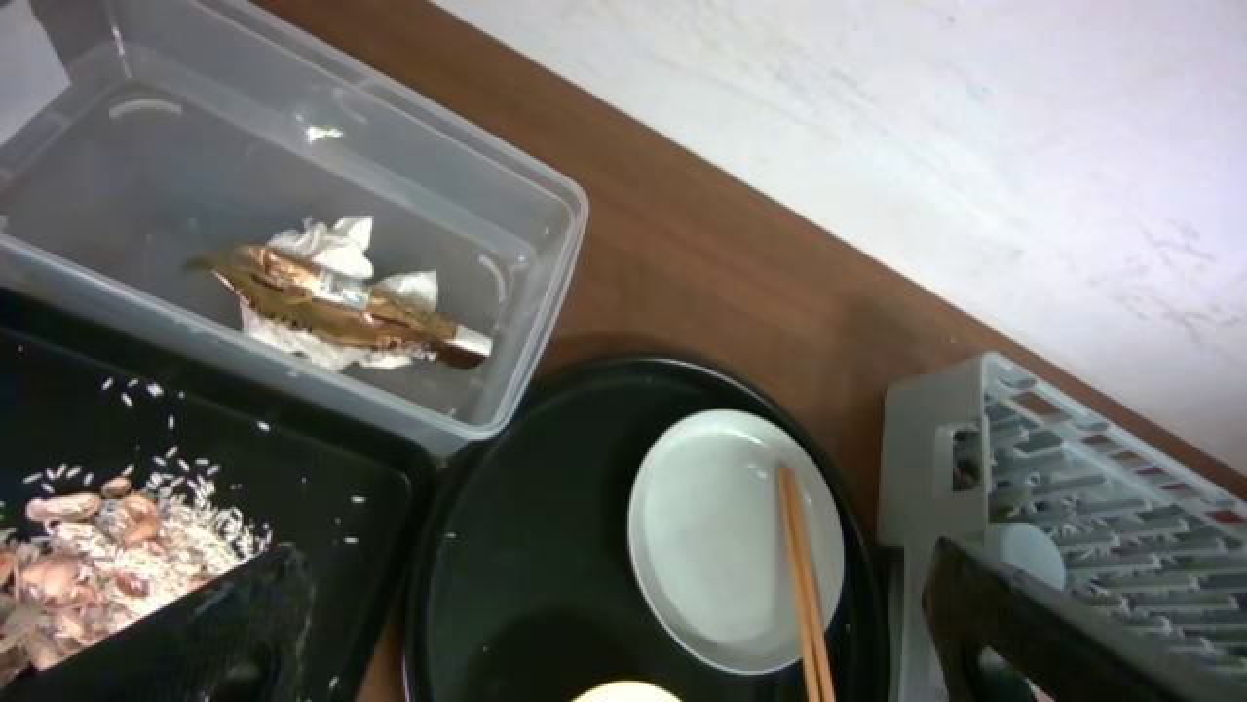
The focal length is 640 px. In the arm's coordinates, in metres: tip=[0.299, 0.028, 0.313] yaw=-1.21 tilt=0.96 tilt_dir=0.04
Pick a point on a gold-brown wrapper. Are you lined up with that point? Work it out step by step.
Gold-brown wrapper: at (297, 293)
Where the gripper would land if lowered straight down: (388, 626)
Offset right in the picture ~ -0.084 m
Offset up in the picture ~ 0.174 m
Picture right, in the arm's axes = (cos(yaw), sin(yaw)) = (cos(-1.21), sin(-1.21)) = (0.353, -0.936)
Picture up, in the arm's axes = (-sin(yaw), cos(yaw)) = (0.936, 0.353)
Move = offset right * picture right + offset up * picture up = -0.084 * (0.353, -0.936) + 0.174 * (0.936, 0.353) = (0.133, 0.140) m
Target = tip + move = (0.299, 0.028) + (0.133, 0.140) = (0.432, 0.168) m
Length of the move = sqrt(0.133**2 + 0.140**2) = 0.193 m
Lined up (within 0.02 m)? 0.193 >= 0.02, so no
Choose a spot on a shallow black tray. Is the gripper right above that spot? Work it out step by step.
Shallow black tray: at (534, 626)
Where the gripper would land if lowered straight down: (388, 626)
Offset right in the picture ~ 0.091 m
Offset up in the picture ~ 0.002 m
Picture right, in the arm's axes = (cos(yaw), sin(yaw)) = (cos(-1.21), sin(-1.21)) = (0.353, -0.936)
Picture up, in the arm's axes = (-sin(yaw), cos(yaw)) = (0.936, 0.353)
Move = offset right * picture right + offset up * picture up = 0.091 * (0.353, -0.936) + 0.002 * (0.936, 0.353) = (0.034, -0.084) m
Target = tip + move = (0.299, 0.028) + (0.034, -0.084) = (0.333, -0.056) m
Length of the move = sqrt(0.034**2 + (-0.084)**2) = 0.091 m
Lined up (within 0.02 m)? 0.091 >= 0.02, so no
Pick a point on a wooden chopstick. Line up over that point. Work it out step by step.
Wooden chopstick: at (815, 663)
Where the gripper would land if lowered straight down: (388, 626)
Offset right in the picture ~ 0.290 m
Offset up in the picture ~ -0.019 m
Picture right, in the arm's axes = (cos(yaw), sin(yaw)) = (cos(-1.21), sin(-1.21)) = (0.353, -0.936)
Picture up, in the arm's axes = (-sin(yaw), cos(yaw)) = (0.936, 0.353)
Move = offset right * picture right + offset up * picture up = 0.290 * (0.353, -0.936) + (-0.019) * (0.936, 0.353) = (0.085, -0.278) m
Target = tip + move = (0.299, 0.028) + (0.085, -0.278) = (0.384, -0.250) m
Length of the move = sqrt(0.085**2 + (-0.278)**2) = 0.291 m
Lined up before moving (within 0.02 m)? 0.291 >= 0.02, so no
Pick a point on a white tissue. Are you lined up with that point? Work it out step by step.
White tissue: at (332, 246)
Where the gripper would land if lowered straight down: (388, 626)
Offset right in the picture ~ -0.072 m
Offset up in the picture ~ 0.209 m
Picture right, in the arm's axes = (cos(yaw), sin(yaw)) = (cos(-1.21), sin(-1.21)) = (0.353, -0.936)
Picture up, in the arm's axes = (-sin(yaw), cos(yaw)) = (0.936, 0.353)
Move = offset right * picture right + offset up * picture up = -0.072 * (0.353, -0.936) + 0.209 * (0.936, 0.353) = (0.170, 0.141) m
Target = tip + move = (0.299, 0.028) + (0.170, 0.141) = (0.469, 0.169) m
Length of the move = sqrt(0.170**2 + 0.141**2) = 0.221 m
Lined up (within 0.02 m)? 0.221 >= 0.02, so no
